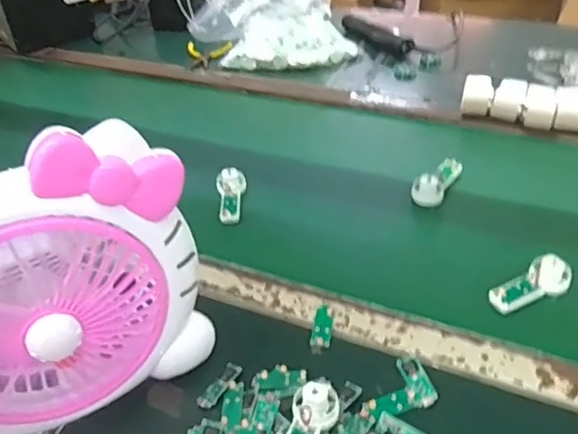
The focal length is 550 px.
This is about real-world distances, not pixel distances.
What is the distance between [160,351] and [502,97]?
636 mm

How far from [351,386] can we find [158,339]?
18.3cm

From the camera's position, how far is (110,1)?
129.7 centimetres

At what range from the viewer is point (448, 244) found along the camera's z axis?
712 millimetres

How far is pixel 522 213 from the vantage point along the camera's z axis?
0.706m

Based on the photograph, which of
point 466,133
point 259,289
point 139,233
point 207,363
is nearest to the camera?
point 139,233

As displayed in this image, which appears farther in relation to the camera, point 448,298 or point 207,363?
point 448,298

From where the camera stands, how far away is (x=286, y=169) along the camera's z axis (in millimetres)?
755

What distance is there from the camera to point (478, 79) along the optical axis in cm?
89.9

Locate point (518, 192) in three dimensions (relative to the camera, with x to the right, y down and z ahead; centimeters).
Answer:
(36.6, -3.8, 88.8)

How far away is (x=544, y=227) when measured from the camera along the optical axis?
708 mm

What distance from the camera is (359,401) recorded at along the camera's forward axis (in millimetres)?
499

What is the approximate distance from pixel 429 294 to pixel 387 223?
0.345ft

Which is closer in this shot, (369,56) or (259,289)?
(259,289)

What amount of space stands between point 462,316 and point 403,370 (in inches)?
8.27

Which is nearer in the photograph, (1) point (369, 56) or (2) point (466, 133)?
(2) point (466, 133)

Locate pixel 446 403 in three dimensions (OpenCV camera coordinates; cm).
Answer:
(14.0, 16.6, 49.3)

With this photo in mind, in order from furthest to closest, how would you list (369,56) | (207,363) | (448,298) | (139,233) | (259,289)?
(369,56) → (448,298) → (259,289) → (207,363) → (139,233)

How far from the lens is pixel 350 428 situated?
470 mm

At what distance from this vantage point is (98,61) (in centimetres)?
113.1

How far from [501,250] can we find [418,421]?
302 mm

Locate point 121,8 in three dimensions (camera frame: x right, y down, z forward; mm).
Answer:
(-402, -500, 1312)

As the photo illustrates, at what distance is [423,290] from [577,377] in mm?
224
